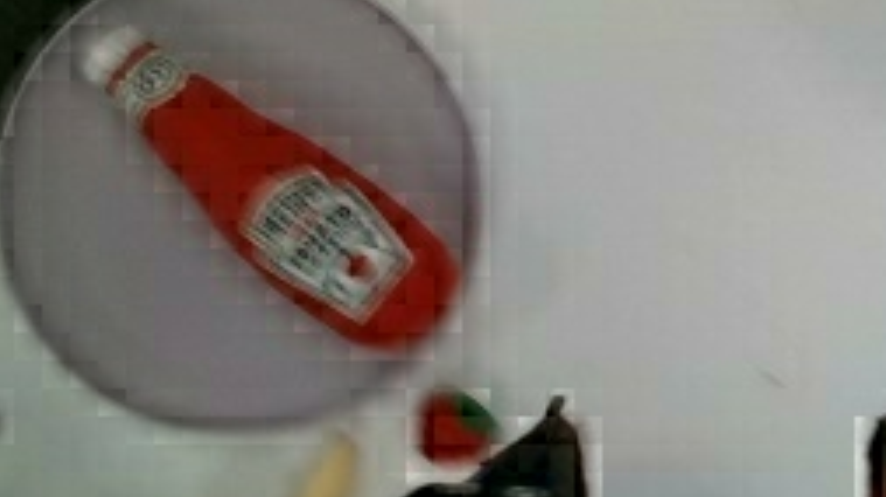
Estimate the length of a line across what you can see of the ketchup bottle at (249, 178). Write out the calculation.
True span: about 19.7 cm
Edges: (88, 58), (438, 320)
Apparent span = sqrt((438 - 88)^2 + (320 - 58)^2) = 437 px
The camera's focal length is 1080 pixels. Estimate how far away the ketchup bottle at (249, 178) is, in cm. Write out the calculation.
Distance from the camera = focal length * true span / apparent span = 1080 * 19.7 / 437 = 48.7 cm
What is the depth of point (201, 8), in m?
0.50
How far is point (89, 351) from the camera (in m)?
0.50
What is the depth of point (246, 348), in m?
0.50
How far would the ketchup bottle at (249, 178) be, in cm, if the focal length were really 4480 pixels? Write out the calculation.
Distance from the camera = focal length * true span / apparent span = 4480 * 19.7 / 437 = 202.0 cm
